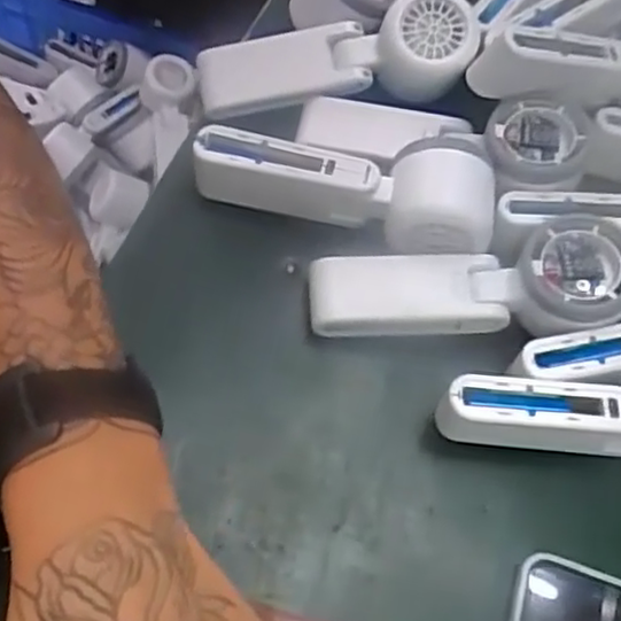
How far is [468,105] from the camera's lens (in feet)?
1.460

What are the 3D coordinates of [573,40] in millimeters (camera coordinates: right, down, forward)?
(147, -151, 425)

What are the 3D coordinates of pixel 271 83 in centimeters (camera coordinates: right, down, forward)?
(-2.4, -13.7, 44.9)

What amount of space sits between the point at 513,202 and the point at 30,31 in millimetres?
737

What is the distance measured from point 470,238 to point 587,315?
0.071 m

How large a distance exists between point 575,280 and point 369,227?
0.113 metres

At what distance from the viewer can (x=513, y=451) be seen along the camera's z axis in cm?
39.3

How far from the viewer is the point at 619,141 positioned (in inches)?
17.39

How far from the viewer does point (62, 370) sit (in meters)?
0.276

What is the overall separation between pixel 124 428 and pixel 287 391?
137mm

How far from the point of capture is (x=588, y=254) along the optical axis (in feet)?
1.286

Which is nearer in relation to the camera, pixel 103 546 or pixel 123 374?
pixel 103 546

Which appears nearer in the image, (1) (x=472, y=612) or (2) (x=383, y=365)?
(1) (x=472, y=612)

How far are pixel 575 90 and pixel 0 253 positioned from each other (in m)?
0.323

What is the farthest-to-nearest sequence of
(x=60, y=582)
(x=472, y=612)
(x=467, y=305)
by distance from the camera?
1. (x=467, y=305)
2. (x=472, y=612)
3. (x=60, y=582)

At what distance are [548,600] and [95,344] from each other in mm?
235

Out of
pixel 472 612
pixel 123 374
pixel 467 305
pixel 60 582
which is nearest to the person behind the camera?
pixel 60 582

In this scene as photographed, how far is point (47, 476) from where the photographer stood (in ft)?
0.831

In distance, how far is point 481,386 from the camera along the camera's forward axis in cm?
37.2

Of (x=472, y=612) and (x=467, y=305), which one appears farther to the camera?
(x=467, y=305)

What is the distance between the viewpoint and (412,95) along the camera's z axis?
457 mm

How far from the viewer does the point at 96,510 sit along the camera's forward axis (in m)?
0.252

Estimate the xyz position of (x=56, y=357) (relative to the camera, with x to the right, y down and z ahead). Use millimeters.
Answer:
(-94, 17, 279)
